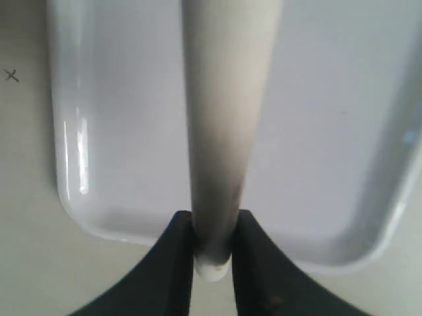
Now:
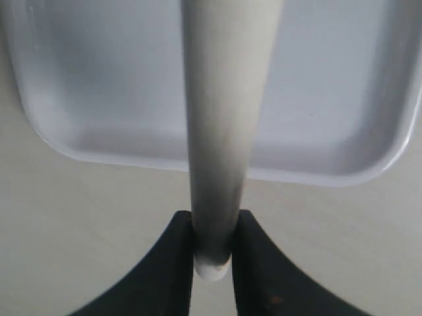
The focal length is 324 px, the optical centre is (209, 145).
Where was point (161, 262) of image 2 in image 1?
on the gripper
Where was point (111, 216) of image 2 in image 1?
hidden
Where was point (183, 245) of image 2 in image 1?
on the gripper
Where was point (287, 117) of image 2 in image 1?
[291, 214]
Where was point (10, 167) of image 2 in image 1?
[32, 236]
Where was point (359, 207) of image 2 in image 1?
[346, 288]
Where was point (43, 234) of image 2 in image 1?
[54, 297]
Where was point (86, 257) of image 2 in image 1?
out of view
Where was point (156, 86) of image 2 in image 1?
[182, 180]
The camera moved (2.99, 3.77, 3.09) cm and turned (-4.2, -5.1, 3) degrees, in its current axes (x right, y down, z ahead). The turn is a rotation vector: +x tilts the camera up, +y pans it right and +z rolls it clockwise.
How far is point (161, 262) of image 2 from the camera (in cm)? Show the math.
Match in image 1: it moves with the camera, so can't triangulate
Depth by eye ≈ 8.2 cm
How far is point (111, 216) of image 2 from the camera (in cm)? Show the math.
Match in image 1: hidden, so can't triangulate
Depth by eye ≈ 21.5 cm
